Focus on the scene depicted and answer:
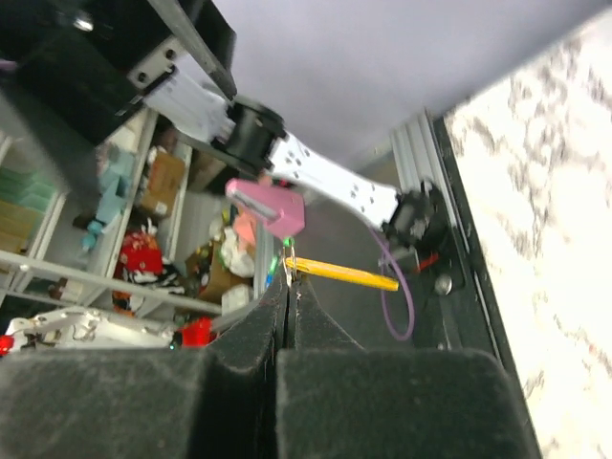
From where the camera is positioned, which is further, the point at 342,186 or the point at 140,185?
the point at 140,185

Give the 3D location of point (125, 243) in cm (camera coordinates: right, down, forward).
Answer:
(-99.1, 6.4, 202.5)

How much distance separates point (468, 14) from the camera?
24.08 inches

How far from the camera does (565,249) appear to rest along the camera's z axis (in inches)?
19.95

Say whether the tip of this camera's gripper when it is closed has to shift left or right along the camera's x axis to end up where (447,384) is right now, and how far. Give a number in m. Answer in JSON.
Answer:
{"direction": "right", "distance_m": 0.018}

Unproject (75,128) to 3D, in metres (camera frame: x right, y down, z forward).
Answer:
(-0.124, -0.055, 0.198)

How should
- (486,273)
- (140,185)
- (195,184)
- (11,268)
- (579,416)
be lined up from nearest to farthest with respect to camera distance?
(579,416) < (486,273) < (11,268) < (140,185) < (195,184)

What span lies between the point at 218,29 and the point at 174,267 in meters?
2.027

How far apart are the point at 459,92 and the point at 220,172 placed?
2.397m

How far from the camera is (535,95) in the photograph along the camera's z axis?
61.5cm

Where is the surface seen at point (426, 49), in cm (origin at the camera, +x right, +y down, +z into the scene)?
(21.0, -32.6, 66.6)

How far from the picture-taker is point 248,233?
212.9 cm

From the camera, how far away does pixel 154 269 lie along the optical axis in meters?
2.005

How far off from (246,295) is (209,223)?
98.9 cm

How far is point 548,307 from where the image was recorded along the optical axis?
0.499 m

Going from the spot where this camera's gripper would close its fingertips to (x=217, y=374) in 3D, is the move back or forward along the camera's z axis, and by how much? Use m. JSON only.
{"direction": "back", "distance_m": 0.110}

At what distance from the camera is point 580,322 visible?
0.466m

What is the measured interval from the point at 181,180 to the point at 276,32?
200.2 centimetres

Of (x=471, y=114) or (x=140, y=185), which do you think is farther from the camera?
(x=140, y=185)

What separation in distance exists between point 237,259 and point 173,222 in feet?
1.634

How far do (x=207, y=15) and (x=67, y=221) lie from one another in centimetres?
242.0

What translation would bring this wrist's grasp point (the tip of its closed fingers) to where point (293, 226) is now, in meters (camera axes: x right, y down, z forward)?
(-0.034, -0.033, 0.816)

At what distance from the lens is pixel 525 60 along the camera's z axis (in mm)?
670

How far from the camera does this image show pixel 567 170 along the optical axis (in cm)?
54.0

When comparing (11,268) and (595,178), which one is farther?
(11,268)

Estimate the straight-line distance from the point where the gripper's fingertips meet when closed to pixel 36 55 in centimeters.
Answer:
16.5

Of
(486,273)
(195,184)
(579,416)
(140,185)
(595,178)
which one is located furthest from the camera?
(195,184)
